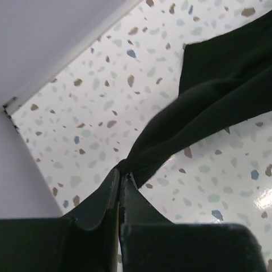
> Give the depth of pixel 15,165 relative to the camera.
461 mm.
> is pixel 93,182 closer than 180 mm to the camera
True or false?
False.
> Does the camera see pixel 70,181 from a shorter distance than pixel 245,224? True or false?
False.
> distance from camera to pixel 191,247?
31 mm.
> Please estimate how far pixel 191,247 lies from pixel 146,60.
415 mm.
> how far pixel 245,224 from pixel 93,182
276 mm.
> What's the depth of pixel 146,60 in this frame?
415 mm.
